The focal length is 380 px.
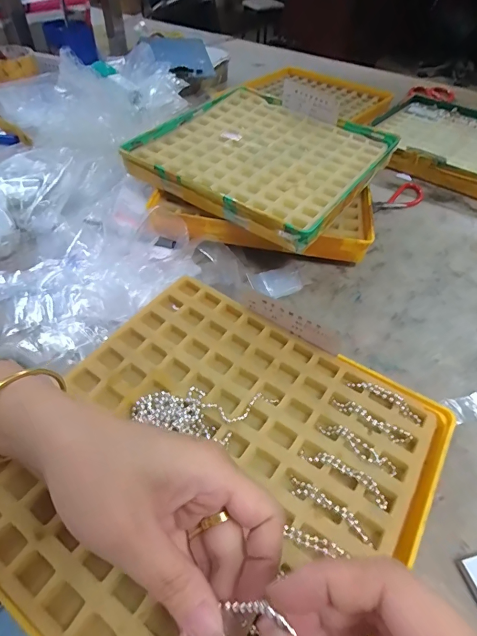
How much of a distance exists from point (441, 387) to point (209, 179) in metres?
0.340

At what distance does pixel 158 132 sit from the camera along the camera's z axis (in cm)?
51.4

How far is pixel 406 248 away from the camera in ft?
1.647

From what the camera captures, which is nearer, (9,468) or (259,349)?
(9,468)

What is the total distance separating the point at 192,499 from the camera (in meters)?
0.172

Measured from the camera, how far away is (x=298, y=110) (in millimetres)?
576

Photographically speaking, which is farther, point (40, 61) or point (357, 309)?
point (40, 61)

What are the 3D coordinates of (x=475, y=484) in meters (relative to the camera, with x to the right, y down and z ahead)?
(0.187, 0.131, 0.301)

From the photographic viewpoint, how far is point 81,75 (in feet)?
1.621

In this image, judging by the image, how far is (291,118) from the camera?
1.859ft

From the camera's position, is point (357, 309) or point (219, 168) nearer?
point (357, 309)

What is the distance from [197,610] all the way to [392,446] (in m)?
0.179

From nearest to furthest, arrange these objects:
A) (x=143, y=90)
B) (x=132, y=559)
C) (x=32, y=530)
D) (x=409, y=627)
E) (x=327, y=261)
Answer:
1. (x=409, y=627)
2. (x=132, y=559)
3. (x=32, y=530)
4. (x=327, y=261)
5. (x=143, y=90)

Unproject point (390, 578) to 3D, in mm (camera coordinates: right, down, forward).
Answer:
(48, 82, 121)

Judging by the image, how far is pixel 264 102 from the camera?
590 mm

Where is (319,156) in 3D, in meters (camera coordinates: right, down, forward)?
(0.108, -0.214, 0.504)

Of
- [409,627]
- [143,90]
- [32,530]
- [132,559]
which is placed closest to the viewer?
[409,627]

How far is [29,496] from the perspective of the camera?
24.0cm

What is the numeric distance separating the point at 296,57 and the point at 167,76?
0.678 metres

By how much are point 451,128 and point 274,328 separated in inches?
24.91

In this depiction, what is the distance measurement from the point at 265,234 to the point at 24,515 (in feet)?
1.044

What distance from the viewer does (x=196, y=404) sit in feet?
0.940

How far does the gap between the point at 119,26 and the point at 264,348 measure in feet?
3.111
